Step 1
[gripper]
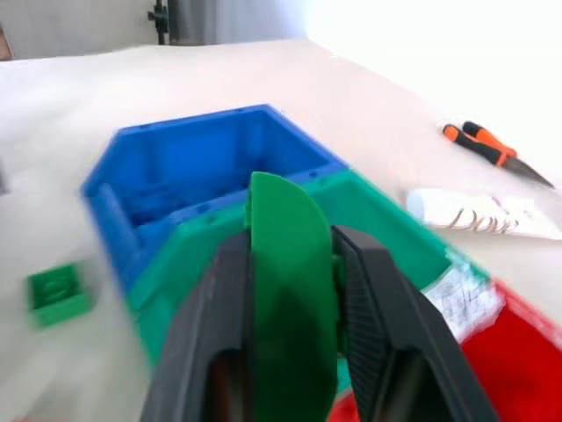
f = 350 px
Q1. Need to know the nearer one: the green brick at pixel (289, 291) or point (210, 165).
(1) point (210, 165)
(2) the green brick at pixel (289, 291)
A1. 2

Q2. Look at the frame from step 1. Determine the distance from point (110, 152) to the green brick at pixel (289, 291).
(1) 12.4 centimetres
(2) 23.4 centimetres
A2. 2

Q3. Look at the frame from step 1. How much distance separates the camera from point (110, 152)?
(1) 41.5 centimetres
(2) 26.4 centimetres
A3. 2

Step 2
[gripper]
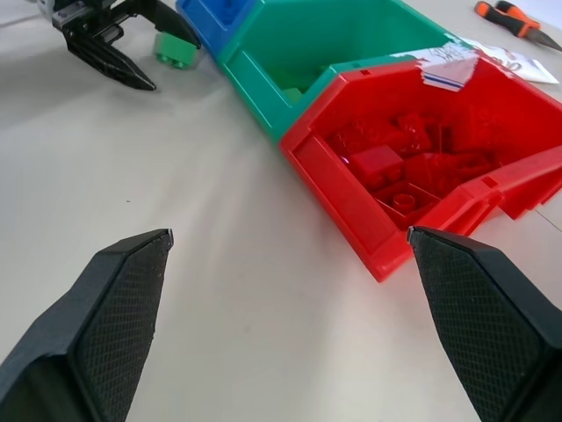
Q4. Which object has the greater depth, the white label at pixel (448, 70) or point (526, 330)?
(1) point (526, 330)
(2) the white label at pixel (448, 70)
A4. 2

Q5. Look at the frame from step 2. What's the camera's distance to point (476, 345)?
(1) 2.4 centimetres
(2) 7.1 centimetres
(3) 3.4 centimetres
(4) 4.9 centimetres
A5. 2

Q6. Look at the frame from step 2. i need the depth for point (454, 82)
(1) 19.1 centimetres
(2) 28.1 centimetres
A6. 2

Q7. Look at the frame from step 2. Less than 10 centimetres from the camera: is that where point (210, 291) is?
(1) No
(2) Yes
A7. 1

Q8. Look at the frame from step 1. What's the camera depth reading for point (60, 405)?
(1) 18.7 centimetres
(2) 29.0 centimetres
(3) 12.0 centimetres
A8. 1

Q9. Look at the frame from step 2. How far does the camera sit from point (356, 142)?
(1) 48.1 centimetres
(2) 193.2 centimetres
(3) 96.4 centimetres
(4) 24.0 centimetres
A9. 4

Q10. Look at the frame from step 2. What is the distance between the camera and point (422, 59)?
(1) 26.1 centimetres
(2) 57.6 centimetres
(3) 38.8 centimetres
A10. 1

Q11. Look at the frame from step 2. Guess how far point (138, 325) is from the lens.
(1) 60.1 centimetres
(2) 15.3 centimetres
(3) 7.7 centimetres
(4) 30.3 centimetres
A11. 3

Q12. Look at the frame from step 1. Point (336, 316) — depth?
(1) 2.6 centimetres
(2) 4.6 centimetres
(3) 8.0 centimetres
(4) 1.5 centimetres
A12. 3

